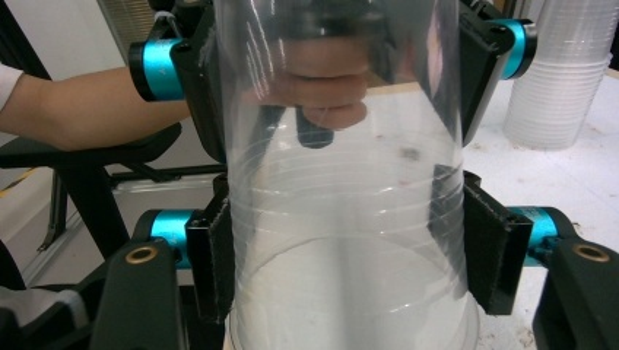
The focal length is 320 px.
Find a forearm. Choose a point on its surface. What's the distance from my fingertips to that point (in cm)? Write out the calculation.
Where the fingertips would meet: at (334, 193), depth ≈ 11.2 cm
Forearm: at (82, 113), depth ≈ 33.4 cm
Forward = object depth − fingertip depth = 33.4 − 11.2 = 22.2 cm
Right of the fingertips ≈ -24.9 cm
Down from the fingertips ≈ -7.2 cm
Total distance = √(forward² + right² + down²) = √(22.2² + (-24.9)² + (-7.2)²) = 34.1 cm
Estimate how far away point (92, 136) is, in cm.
35.1
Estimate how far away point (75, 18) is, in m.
2.104
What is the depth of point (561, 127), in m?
0.315
